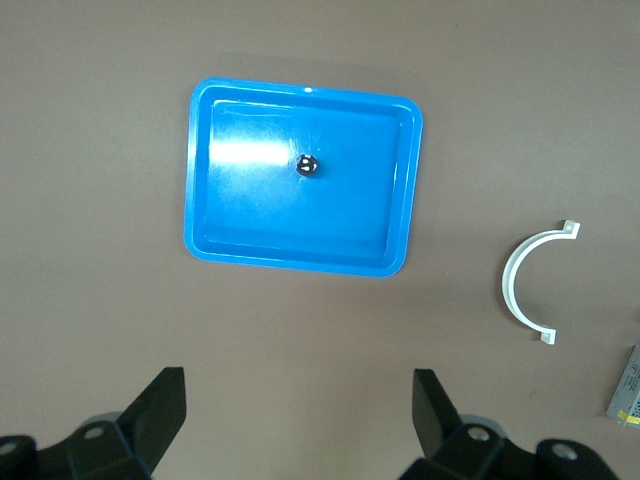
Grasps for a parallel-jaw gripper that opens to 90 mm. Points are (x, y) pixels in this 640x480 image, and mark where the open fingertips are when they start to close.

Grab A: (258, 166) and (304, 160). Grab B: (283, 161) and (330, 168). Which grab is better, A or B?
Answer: B

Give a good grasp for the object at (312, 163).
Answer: [[291, 166], [323, 166]]

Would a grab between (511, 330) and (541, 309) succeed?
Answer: No

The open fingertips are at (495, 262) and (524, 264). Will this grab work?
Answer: Yes

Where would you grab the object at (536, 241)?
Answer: [[486, 287], [524, 269]]

